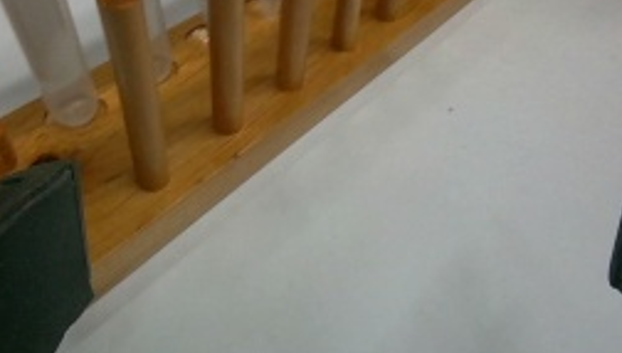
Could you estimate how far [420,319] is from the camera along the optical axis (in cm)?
14.9

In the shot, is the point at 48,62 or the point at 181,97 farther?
the point at 181,97

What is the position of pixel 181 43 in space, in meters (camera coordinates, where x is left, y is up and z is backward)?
(0.049, 0.050, -0.199)

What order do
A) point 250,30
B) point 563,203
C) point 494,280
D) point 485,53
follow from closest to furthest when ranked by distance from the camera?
point 494,280, point 563,203, point 250,30, point 485,53

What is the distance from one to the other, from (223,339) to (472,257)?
78 mm

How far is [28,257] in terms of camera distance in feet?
0.229

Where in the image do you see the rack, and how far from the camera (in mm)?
[183, 97], 178 mm

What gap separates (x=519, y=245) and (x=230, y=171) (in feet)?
0.303

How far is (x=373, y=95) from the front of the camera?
0.209 m

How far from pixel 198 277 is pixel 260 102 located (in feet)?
0.203

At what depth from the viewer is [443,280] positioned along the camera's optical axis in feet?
0.518

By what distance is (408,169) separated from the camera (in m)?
0.185

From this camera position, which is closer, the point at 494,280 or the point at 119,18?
the point at 119,18

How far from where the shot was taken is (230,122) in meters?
0.164

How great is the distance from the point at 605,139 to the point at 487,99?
0.046 m

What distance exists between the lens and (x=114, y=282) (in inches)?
5.71

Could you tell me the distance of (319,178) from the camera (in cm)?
17.9

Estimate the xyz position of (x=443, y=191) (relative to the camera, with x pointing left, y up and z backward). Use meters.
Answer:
(-0.044, -0.005, -0.180)
